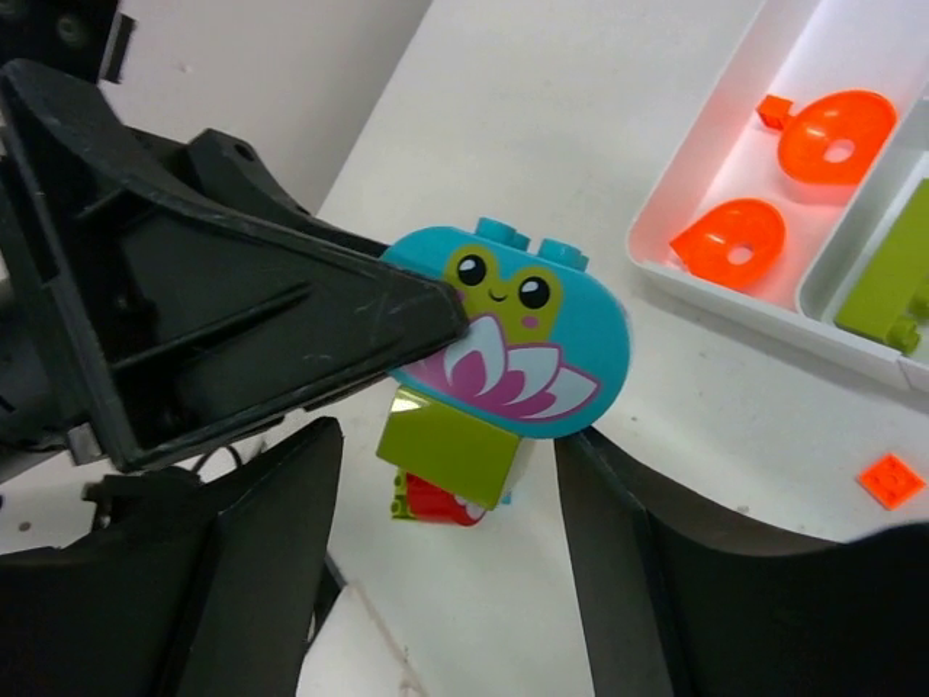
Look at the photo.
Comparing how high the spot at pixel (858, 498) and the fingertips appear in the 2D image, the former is lower.
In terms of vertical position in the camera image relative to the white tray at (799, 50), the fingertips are further down.
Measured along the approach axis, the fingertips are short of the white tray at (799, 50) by 23.5 cm.
